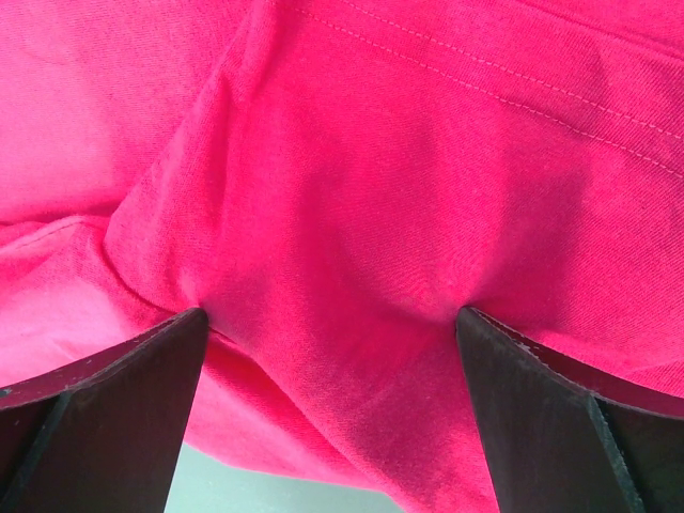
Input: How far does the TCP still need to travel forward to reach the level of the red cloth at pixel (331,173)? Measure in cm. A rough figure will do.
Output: 3 centimetres in the pointing direction.
